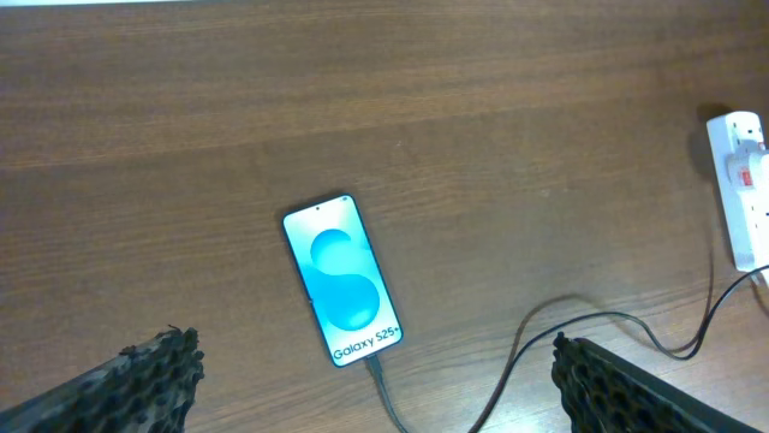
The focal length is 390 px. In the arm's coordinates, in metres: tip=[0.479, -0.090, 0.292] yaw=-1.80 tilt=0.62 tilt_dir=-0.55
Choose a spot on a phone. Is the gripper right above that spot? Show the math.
Phone: pixel (338, 266)
Going straight down, the gripper lands at: (317, 289)
Offset right in the image ≈ 0.020 m
Offset up in the image ≈ 0.022 m
Image right, in the arm's axes = (cos(yaw), sin(yaw)) = (cos(-1.80), sin(-1.80)) = (-0.227, -0.974)
Image up, in the arm's axes = (-sin(yaw), cos(yaw)) = (0.974, -0.227)
Move = offset right × image right + offset up × image up = 0.020 × (-0.227, -0.974) + 0.022 × (0.974, -0.227) = (0.017, -0.024) m
Goal = tip + move = (0.479, -0.090) + (0.017, -0.024) = (0.496, -0.114) m
Distance to move = √(0.017² + (-0.024)²) = 0.029 m
Lined up (within 0.02 m)? 0.029 ≥ 0.02, so no
